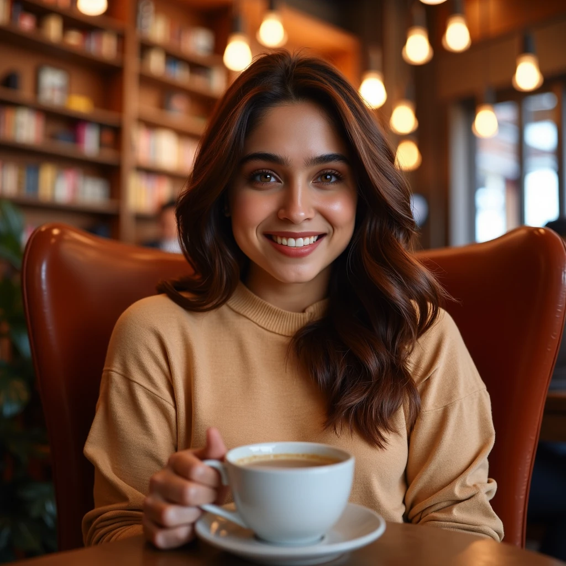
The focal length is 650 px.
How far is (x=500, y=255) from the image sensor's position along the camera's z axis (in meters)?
1.27

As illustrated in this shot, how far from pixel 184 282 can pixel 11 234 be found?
134 centimetres

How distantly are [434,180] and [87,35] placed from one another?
325 cm

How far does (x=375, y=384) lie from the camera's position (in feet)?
3.67

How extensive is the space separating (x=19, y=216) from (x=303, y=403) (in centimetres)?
173

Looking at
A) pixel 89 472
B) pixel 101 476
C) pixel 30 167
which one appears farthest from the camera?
pixel 30 167

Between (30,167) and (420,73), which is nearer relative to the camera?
(30,167)

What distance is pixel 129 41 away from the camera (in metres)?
4.81

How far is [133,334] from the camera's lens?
114cm

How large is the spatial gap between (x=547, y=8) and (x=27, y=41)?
13.1 ft

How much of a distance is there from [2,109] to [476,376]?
408cm

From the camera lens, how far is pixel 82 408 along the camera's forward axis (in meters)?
1.28

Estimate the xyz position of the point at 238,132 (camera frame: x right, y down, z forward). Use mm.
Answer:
(-83, -281, 1210)

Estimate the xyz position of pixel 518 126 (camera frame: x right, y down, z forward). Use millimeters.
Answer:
(1998, -1331, 5492)

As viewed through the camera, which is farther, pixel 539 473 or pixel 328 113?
pixel 539 473

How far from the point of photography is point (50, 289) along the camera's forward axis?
1.26m

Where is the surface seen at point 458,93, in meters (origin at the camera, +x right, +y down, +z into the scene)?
(1.56, -1.69, 5.76)

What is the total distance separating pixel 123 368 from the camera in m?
1.12

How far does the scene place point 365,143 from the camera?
3.97 feet

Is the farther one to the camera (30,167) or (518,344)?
(30,167)

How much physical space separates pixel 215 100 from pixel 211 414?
4.84 metres

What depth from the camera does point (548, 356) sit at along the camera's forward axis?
1148mm

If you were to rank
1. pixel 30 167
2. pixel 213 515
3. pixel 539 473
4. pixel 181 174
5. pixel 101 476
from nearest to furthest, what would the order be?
pixel 213 515
pixel 101 476
pixel 539 473
pixel 30 167
pixel 181 174
